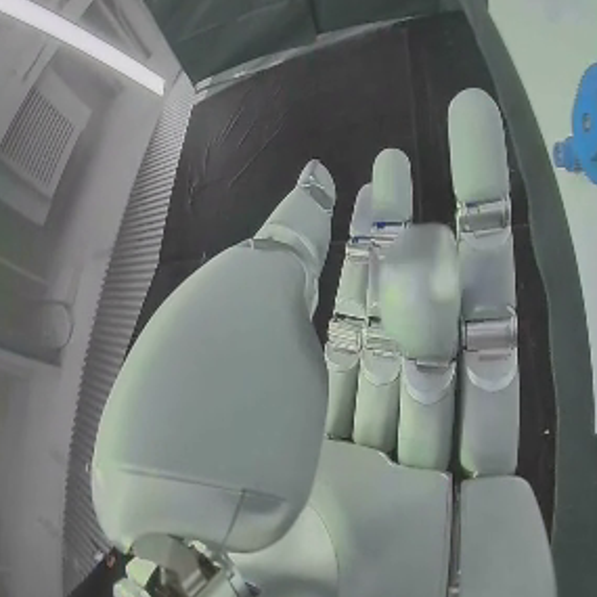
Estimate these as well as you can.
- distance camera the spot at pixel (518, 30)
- 165 mm
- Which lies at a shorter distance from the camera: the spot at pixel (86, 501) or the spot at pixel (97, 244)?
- the spot at pixel (86, 501)
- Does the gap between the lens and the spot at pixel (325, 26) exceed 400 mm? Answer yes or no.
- yes
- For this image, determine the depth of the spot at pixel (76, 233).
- 1625 mm
